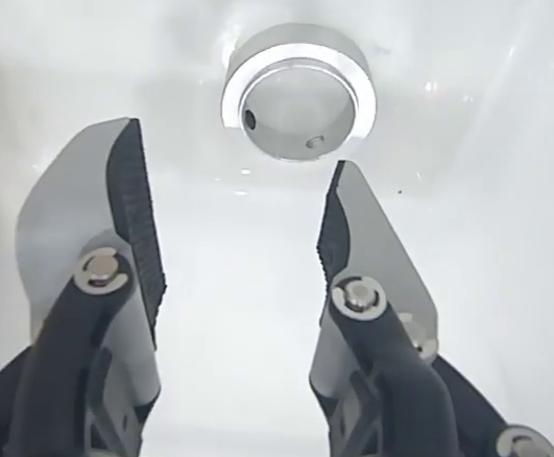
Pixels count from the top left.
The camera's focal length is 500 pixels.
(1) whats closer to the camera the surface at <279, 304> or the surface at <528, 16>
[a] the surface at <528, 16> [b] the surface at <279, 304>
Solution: a
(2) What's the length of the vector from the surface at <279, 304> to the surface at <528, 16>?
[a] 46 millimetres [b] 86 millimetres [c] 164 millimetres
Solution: c
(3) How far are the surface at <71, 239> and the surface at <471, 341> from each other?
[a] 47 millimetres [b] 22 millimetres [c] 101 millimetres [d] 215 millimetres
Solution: d
